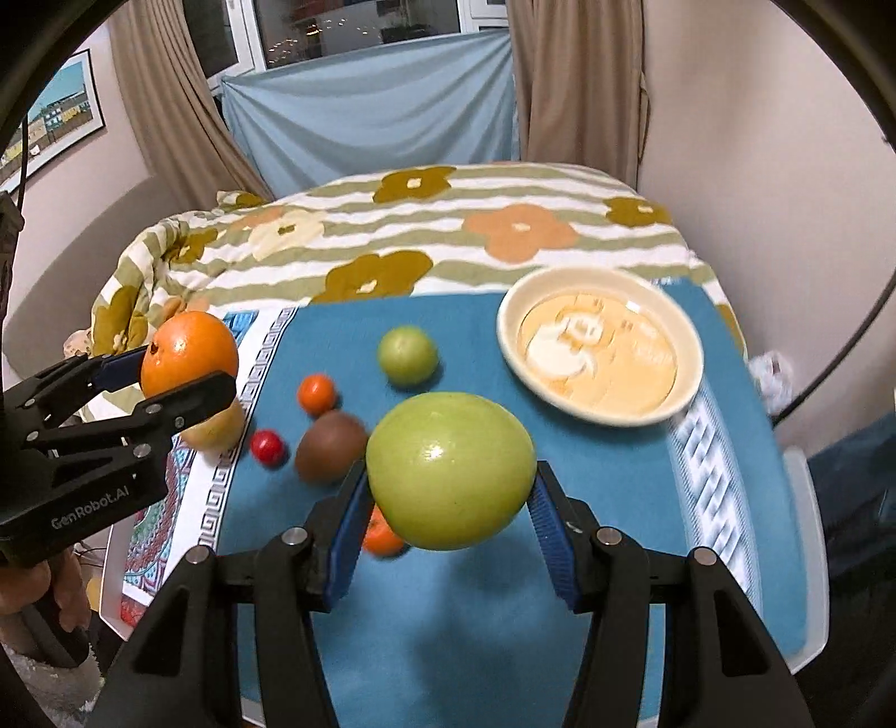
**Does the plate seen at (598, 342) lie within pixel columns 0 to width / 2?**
no

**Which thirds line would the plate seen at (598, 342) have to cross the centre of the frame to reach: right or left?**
left

